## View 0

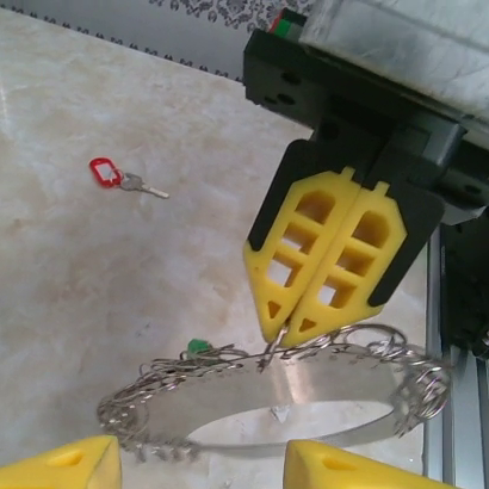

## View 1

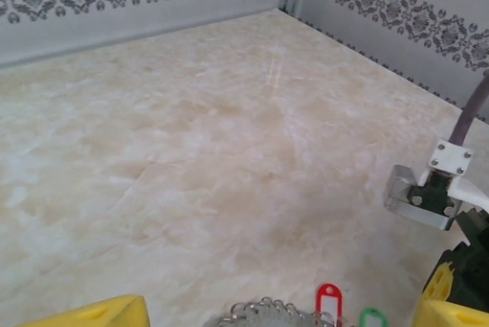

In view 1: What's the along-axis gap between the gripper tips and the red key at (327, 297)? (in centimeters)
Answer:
18.2 cm
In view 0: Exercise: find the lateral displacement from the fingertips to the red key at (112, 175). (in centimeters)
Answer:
left by 8.9 cm
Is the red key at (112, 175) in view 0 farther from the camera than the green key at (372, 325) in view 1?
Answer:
yes
